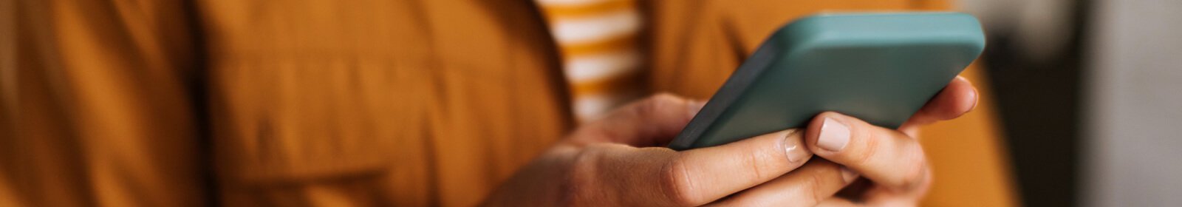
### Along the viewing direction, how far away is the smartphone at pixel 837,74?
28.5 cm

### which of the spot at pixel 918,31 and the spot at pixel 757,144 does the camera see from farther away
the spot at pixel 757,144

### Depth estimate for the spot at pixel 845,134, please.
33.6 cm

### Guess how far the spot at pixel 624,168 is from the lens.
37.2 cm

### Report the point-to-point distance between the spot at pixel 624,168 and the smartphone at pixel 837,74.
12.7 cm

